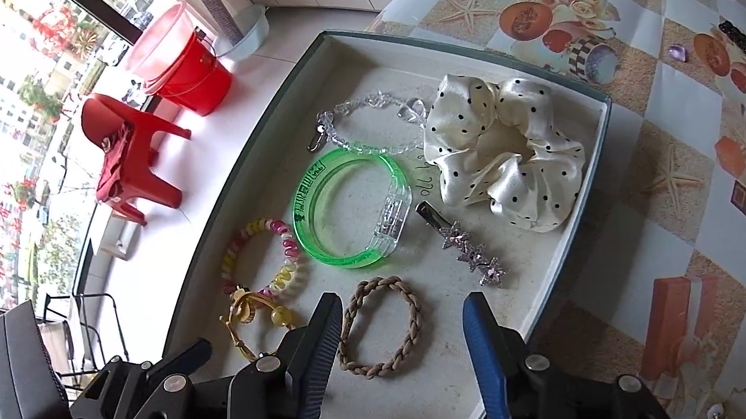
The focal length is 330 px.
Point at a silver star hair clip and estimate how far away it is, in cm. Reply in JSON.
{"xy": [455, 237], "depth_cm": 17.4}
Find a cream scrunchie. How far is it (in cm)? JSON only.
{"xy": [531, 194], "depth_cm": 15.1}
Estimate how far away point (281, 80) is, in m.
1.134
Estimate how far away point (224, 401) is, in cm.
6.6
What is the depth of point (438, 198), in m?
0.191
